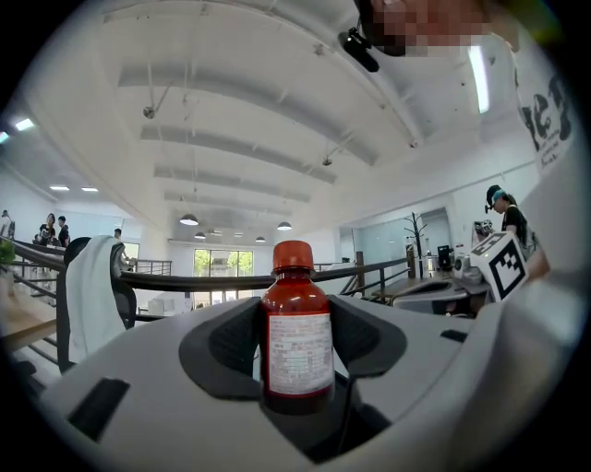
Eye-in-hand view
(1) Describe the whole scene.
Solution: A fisheye view shows a gripper with dark pads around a reddish-brown bottle that has a printed label. Behind it is a bright, spacious white room with dark railings, hanging lamps and windows. A few people stand in the background on the left and right.
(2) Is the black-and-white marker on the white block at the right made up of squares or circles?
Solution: Squares
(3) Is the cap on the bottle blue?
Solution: No, the bottle's cap is orange-red.
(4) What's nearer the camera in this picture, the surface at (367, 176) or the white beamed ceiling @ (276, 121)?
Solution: The nearer one is the white beamed ceiling @ (276, 121).
